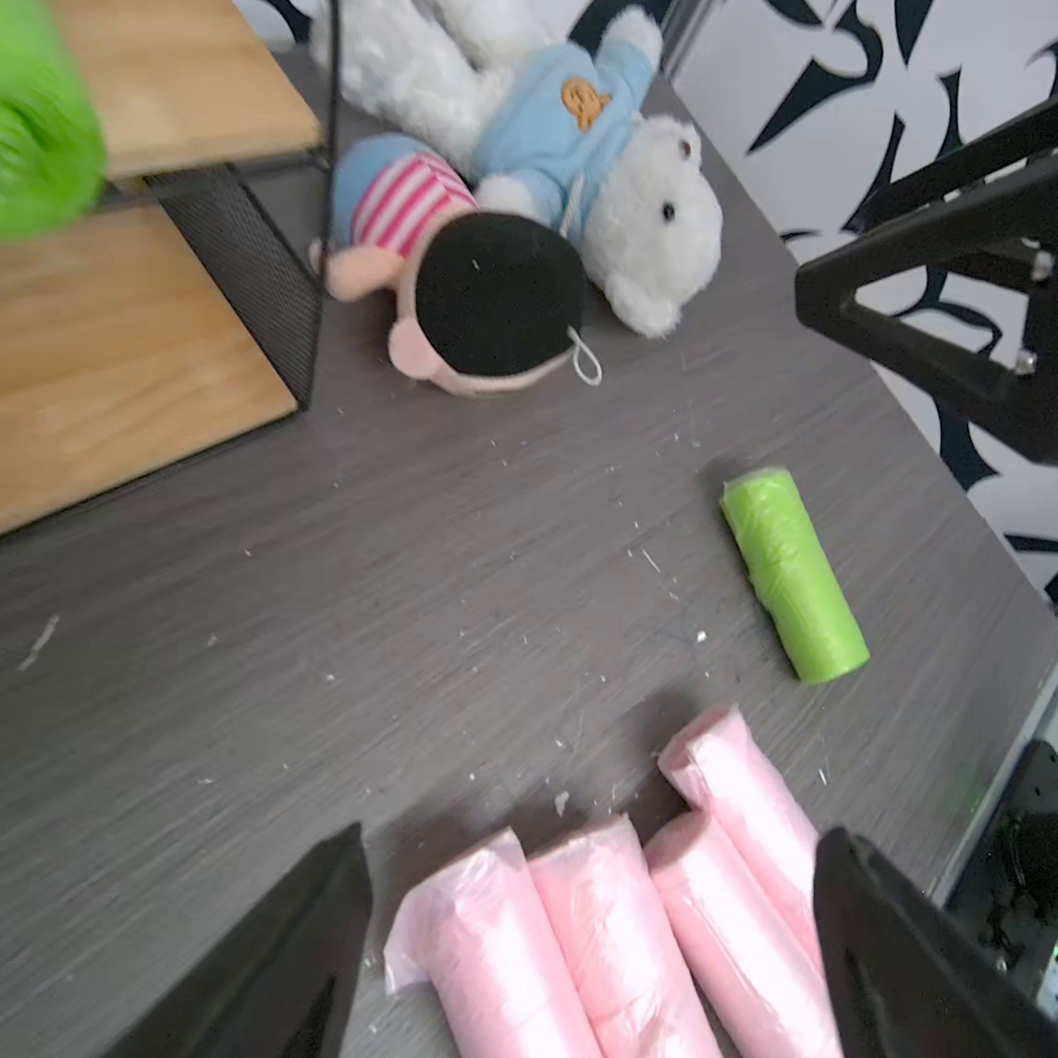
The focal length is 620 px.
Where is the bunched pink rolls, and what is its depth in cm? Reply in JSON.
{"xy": [596, 952], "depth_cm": 26.5}
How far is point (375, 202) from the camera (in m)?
0.347
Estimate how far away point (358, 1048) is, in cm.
24.9
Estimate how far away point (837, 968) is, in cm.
8.7
